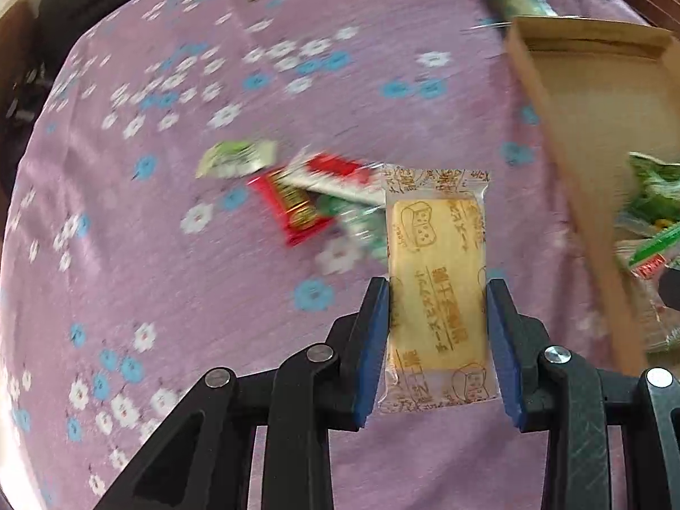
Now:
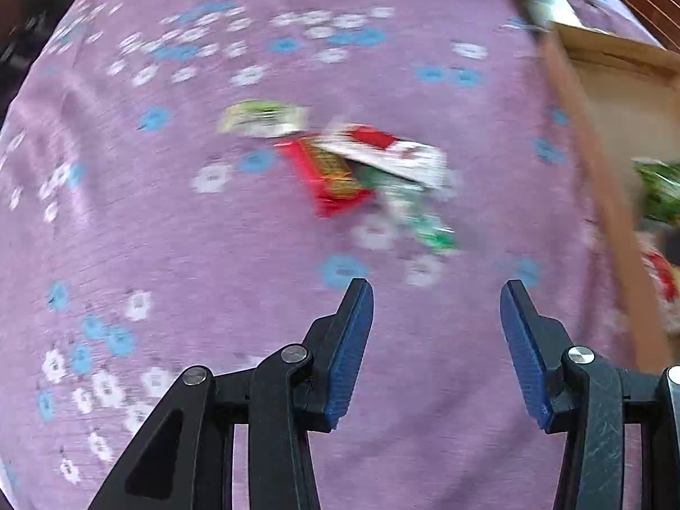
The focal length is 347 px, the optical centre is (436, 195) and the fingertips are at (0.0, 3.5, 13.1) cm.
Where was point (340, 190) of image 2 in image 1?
[304, 220]
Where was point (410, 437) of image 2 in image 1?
[382, 447]
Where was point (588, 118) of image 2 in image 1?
[547, 113]
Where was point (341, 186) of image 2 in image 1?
[305, 216]
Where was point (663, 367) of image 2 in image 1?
[641, 369]
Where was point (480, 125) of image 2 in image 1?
[446, 136]
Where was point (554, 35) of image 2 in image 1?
[515, 29]
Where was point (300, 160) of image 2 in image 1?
[269, 195]
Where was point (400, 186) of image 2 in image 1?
[357, 210]
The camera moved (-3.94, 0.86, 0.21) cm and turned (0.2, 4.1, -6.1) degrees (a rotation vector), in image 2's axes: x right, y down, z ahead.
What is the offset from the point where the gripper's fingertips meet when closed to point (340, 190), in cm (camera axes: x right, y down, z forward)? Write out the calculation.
In image 1: (304, 220)
Lens distortion: too large to triangulate
Depth by eye ≈ 18.1 cm
Right of the camera = (x − centre x) × depth / focal length = (340 − 436) × 18.1 / 347 = -5.0 cm
Down from the camera = (y − centre y) × depth / focal length = (190 − 195) × 18.1 / 347 = -0.3 cm
Offset = (right, down, depth) − fingertips = (-5.0, -0.3, 18.1) − (0.0, 3.5, 13.1) = (-5.0, -3.8, 5.0) cm
Would closing now pinch that exact spot? no
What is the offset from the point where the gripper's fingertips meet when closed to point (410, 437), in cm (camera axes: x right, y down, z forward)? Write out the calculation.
In image 1: (382, 447)
Lens distortion: too large to triangulate
Depth by eye ≈ 13.7 cm
Right of the camera ≈ -1.2 cm
Down from the camera ≈ 11.6 cm
Offset = (right, down, depth) − fingertips = (-1.2, 11.6, 13.7) − (0.0, 3.5, 13.1) = (-1.2, 8.1, 0.6) cm
Would closing now pinch that exact spot? no
